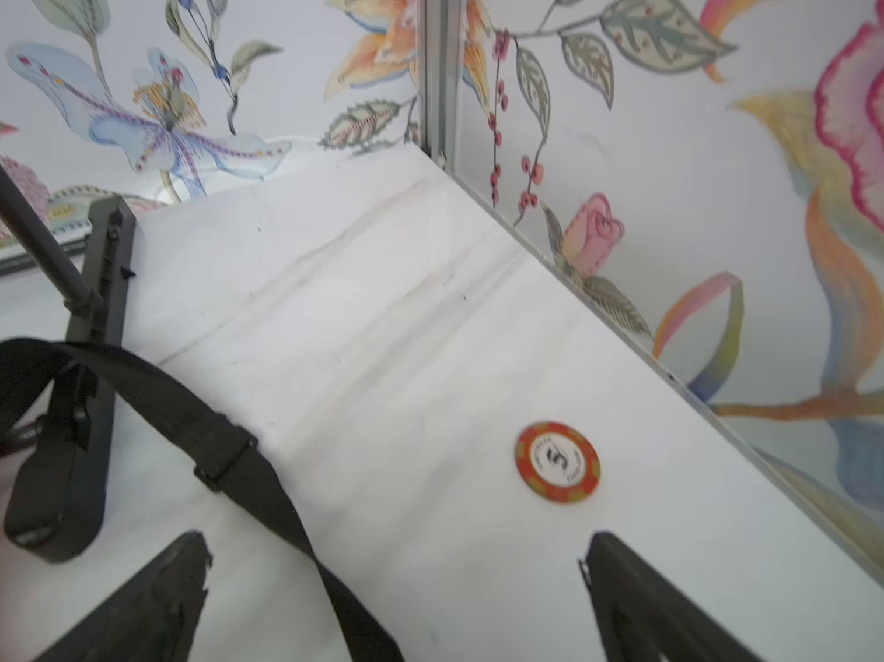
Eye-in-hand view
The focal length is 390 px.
I'm aiming for the red poker chip: left or right from here? -> right
After going 50mm forward, am I still short of the red poker chip? -> yep
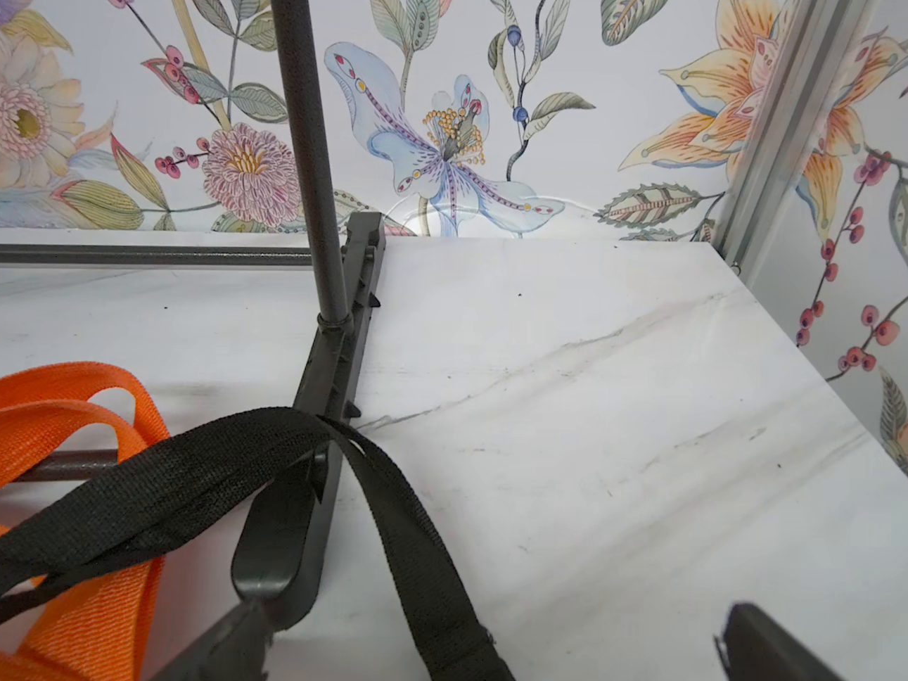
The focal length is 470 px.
I'm aiming for the black strap @ 418,582: left or right from here? -> left
After going 93mm forward, am I still short of the black strap @ 418,582? -> nope
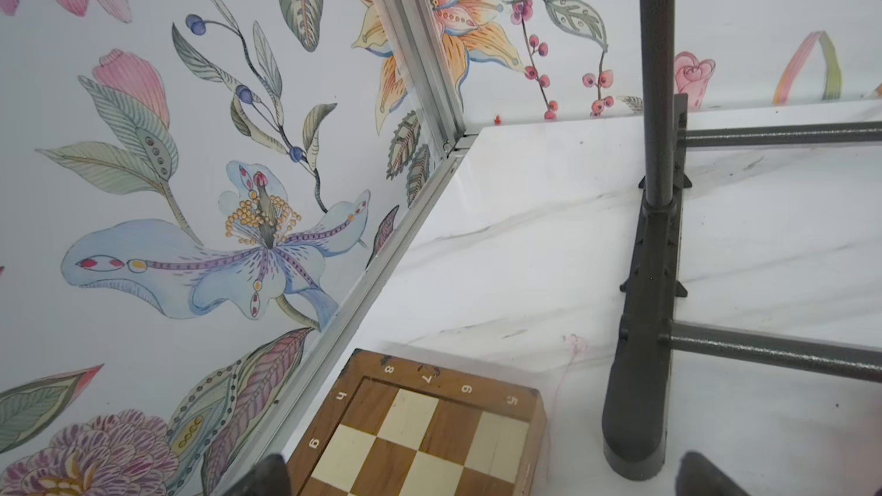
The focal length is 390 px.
I'm aiming for the wooden chessboard @ 416,491: left or right from here? -> left
After going 89mm forward, am I still short of the wooden chessboard @ 416,491? -> nope
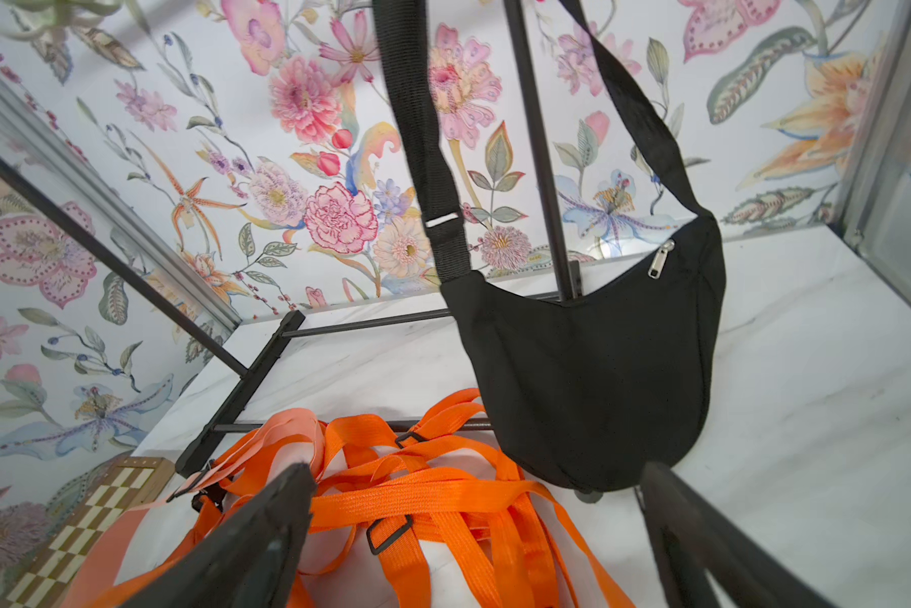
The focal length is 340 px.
I'm aiming for the strap @ 420,131: left or right from here? -> left
After going 90mm forward, am I still short of the black fabric crossbody bag @ 590,368? -> yep
